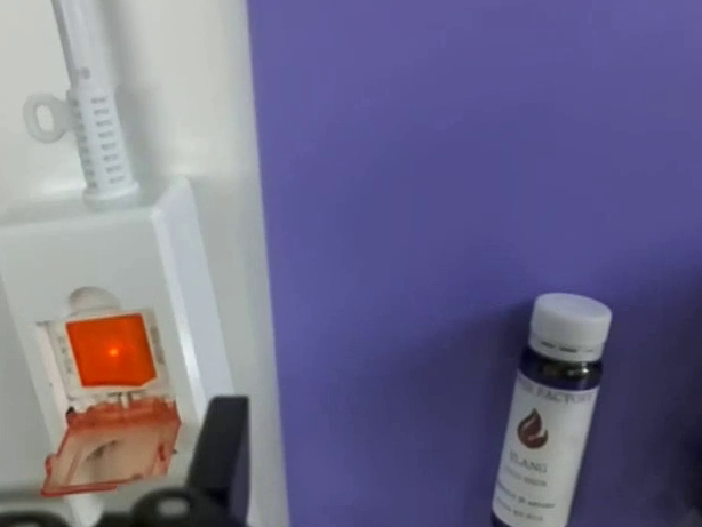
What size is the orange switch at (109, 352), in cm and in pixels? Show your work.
Actual size ≈ 2.2 cm
Edges: (73, 357), (150, 348)
Size in the image = √((150 - 73)² + (357 - 348)²) = 78 px
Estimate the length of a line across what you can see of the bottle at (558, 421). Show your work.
Actual size ≈ 2.3 cm
Edges: (510, 412), (589, 428)
Size in the image = √((589 - 510)² + (428 - 412)²) = 81 px
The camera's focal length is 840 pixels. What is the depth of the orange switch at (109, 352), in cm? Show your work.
Depth = focal length × actual size / size in the image = 840 × 2.2 / 78 = 23.7 cm
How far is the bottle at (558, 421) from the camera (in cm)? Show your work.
Depth = focal length × actual size / size in the image = 840 × 2.3 / 81 = 23.9 cm
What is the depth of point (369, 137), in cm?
24.0
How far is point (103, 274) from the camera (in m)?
0.217
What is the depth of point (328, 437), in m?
0.280
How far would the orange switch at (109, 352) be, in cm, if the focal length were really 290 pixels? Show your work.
Depth = focal length × actual size / size in the image = 290 × 2.2 / 78 = 8.2 cm
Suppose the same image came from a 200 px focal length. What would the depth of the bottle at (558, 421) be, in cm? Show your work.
Depth = focal length × actual size / size in the image = 200 × 2.3 / 81 = 5.7 cm
